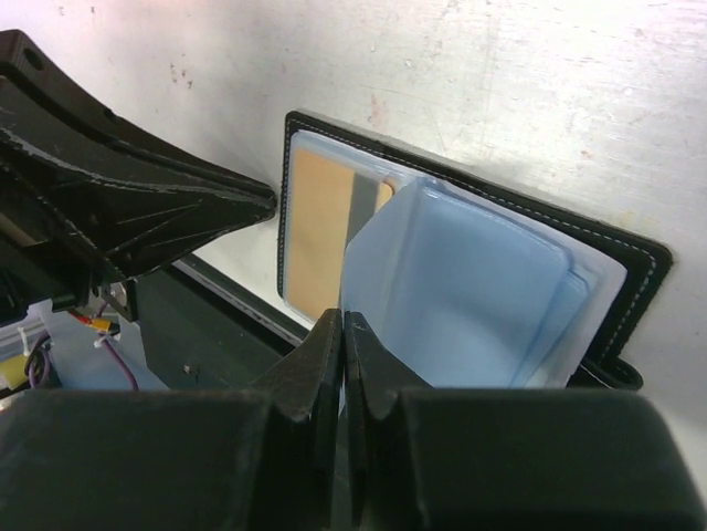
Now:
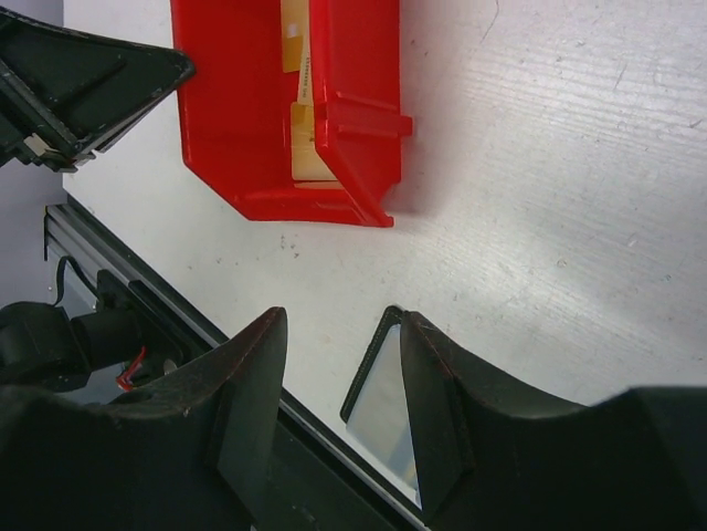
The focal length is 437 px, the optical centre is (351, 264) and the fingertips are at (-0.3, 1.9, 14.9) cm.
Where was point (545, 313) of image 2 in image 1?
[501, 6]
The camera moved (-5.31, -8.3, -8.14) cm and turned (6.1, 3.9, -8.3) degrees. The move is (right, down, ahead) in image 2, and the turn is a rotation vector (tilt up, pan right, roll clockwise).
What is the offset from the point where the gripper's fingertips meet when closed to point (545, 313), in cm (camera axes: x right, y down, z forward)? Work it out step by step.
Same point in image 1: (501, 6)
Lens distortion: small
Without the rotation = (501, 6) rotated by (-6.1, -3.9, 8.3) degrees = (491, 90)
Parallax in y = 90 − 313 = -223 px
Pixels from centre = 90 − 264 = -174 px
Depth = (focal length × move down − pixels from centre × move ahead) / parallax = (437 × (-8.3) − (-174) × (-8.14)) / (-223) = (-3627.1 − 1416.36) / (-223) = -5043.46 / (-223) = 22.6 cm
Right of the camera = (x − centre x) × depth / focal length = (545 − 351) × 22.6 / 437 = 10.0 cm
Down from the camera = (y − centre y) × depth / focal length = (313 − 264) × 22.6 / 437 = 2.5 cm
From the fingertips = (right, down, depth) − fingertips = (10.0, 2.5, 22.6) − (-0.3, 1.9, 14.9) = (10.3, 0.6, 7.7) cm
Between the fingers? no
